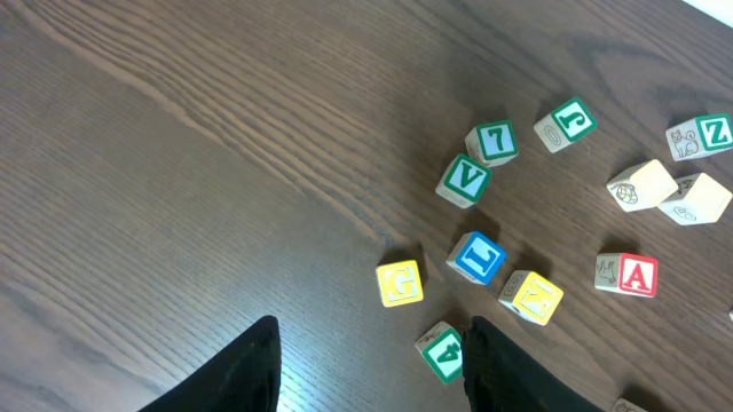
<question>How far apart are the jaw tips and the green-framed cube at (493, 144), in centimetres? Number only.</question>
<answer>23.7</answer>
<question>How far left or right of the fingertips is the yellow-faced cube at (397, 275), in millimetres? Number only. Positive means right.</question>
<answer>21</answer>
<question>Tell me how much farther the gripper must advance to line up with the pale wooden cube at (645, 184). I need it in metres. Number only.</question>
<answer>0.201</answer>
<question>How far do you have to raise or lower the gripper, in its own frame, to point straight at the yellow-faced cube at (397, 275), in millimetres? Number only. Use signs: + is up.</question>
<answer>-95</answer>
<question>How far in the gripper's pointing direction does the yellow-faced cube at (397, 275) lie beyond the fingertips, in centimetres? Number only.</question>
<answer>15.5</answer>
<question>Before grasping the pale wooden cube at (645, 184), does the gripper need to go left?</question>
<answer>no</answer>
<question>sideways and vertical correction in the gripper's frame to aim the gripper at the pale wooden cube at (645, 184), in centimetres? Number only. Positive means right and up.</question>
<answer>(22.0, -4.1)</answer>
